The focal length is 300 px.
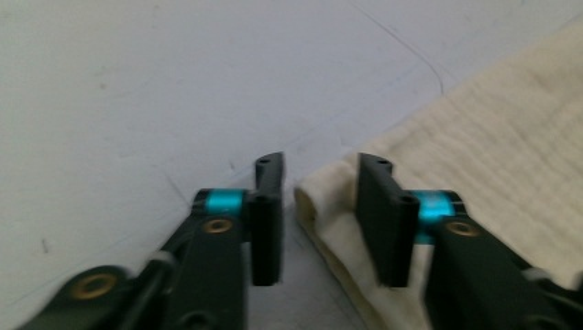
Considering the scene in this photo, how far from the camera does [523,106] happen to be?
6.06 inches

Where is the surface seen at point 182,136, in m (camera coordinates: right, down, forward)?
(-0.046, -0.012, 0.124)

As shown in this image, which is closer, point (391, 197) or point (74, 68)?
point (391, 197)

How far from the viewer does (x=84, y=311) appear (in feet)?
0.154

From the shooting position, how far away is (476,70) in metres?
0.165

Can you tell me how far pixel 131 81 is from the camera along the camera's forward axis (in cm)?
13.7

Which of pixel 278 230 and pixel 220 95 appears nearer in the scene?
pixel 278 230

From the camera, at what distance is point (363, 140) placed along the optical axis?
0.432 ft

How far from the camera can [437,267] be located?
0.065 metres

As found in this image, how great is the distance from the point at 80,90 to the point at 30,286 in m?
0.083

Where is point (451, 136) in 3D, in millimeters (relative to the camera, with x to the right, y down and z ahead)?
(74, -13, 138)

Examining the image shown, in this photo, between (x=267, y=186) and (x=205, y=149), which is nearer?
(x=267, y=186)

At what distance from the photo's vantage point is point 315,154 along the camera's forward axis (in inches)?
4.96

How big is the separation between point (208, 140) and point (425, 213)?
3.45 inches

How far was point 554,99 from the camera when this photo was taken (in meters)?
0.159

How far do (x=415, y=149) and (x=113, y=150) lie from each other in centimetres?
12.3
